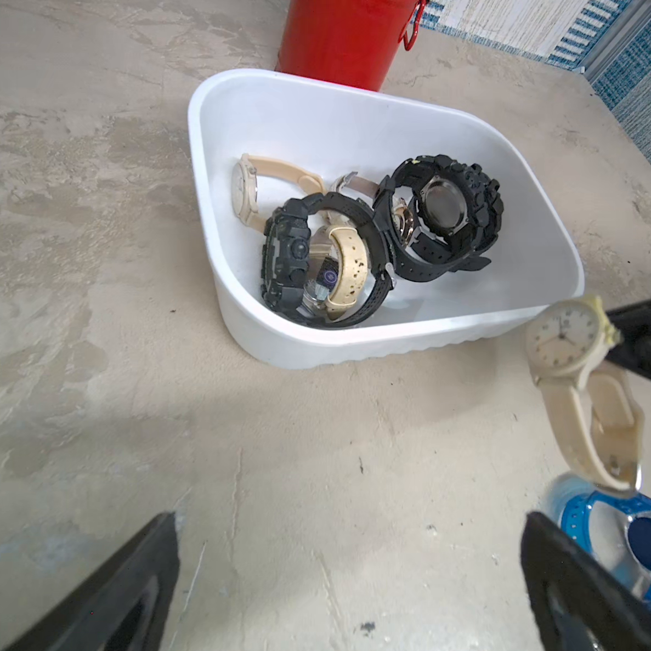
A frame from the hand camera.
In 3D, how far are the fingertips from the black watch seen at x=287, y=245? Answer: Approximately 12.5 cm
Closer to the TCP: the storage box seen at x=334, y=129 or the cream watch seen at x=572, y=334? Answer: The cream watch
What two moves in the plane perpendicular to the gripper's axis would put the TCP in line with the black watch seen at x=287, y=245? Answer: 3.2 cm to the left, 3.6 cm up
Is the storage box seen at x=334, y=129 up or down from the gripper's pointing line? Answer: Up
